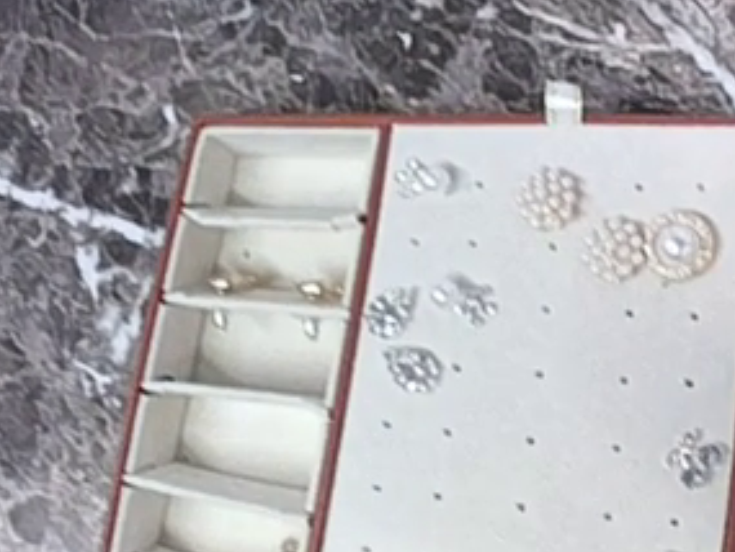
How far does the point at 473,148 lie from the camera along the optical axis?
8.21 inches

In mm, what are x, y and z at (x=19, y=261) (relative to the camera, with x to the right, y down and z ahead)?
(-119, -3, 286)

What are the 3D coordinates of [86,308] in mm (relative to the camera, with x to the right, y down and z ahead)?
(-88, 11, 269)

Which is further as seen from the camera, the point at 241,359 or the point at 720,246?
the point at 241,359

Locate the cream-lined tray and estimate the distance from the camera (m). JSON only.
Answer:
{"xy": [558, 107], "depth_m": 0.199}

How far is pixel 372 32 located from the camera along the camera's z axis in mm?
258

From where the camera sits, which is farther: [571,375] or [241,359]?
[241,359]

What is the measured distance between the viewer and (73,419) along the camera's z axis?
26.0cm

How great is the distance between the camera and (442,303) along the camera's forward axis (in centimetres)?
19.7

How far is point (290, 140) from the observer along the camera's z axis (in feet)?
0.78

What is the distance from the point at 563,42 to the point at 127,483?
0.17 metres

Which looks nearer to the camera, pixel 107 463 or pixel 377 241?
pixel 377 241

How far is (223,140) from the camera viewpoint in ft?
0.80

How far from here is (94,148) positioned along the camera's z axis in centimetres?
28.8

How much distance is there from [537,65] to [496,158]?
0.147 feet

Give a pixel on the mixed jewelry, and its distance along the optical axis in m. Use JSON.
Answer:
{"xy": [653, 248], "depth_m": 0.183}

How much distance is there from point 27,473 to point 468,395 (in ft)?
0.49

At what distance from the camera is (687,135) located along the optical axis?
18.9cm

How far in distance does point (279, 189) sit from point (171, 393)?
65 millimetres
